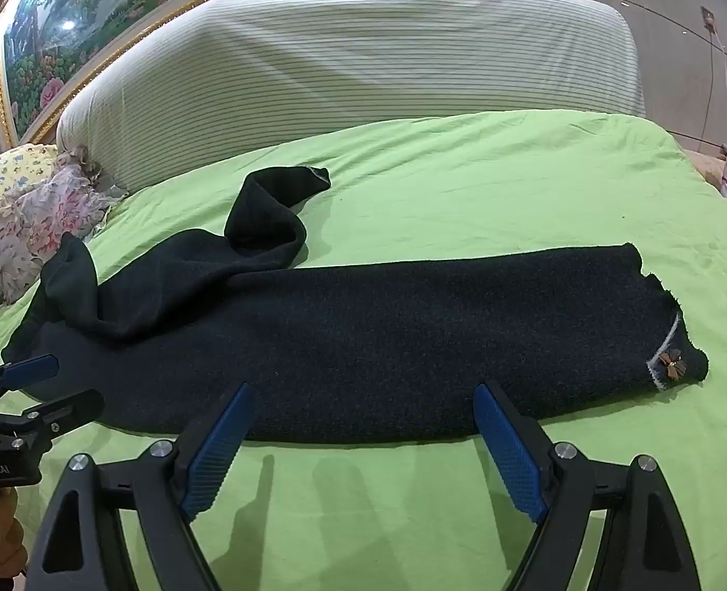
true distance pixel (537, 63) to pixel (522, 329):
562 millimeters.
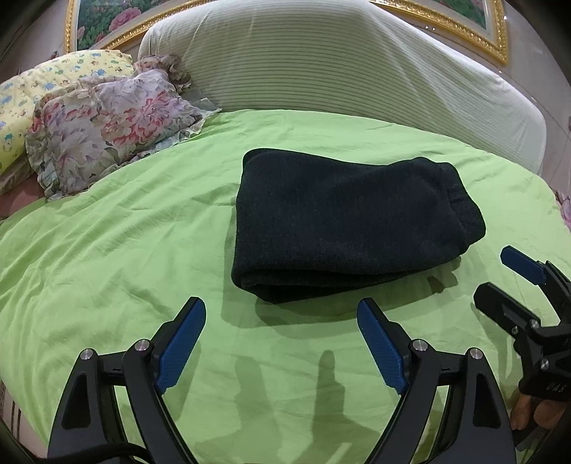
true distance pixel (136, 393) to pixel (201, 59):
681 millimeters.
